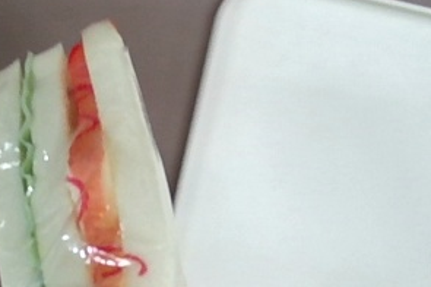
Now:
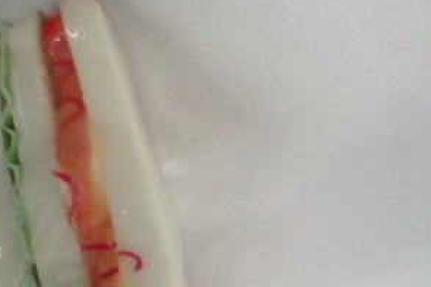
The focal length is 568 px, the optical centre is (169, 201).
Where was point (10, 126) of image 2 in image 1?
moved
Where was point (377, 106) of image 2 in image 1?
[408, 152]
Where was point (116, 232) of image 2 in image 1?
moved
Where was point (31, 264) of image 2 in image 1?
moved
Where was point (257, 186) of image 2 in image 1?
[333, 171]
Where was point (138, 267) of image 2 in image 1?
moved
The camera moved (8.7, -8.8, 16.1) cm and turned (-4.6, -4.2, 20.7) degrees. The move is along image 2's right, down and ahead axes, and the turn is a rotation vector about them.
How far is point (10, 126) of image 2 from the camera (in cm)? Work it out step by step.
In image 1: it moved, so can't triangulate
Estimated depth ≈ 16.3 cm
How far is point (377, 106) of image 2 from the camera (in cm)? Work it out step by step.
In image 1: (408, 152)
Lens distortion: small
Corrected for the turn = (408, 152) rotated by (4.6, 4.2, -20.7) degrees = (419, 11)
Disparity in y = 11 - 106 = -95 px
Pixels from centre = 11 - 201 = -190 px
Depth = (focal length * move down - pixels from centre * move ahead) / disparity = (568 * (-8.8) - (-190) * 16.1) / (-95) = (-4998.4 - (-3059)) / (-95) = -1939.4 / (-95) = 20.4 cm
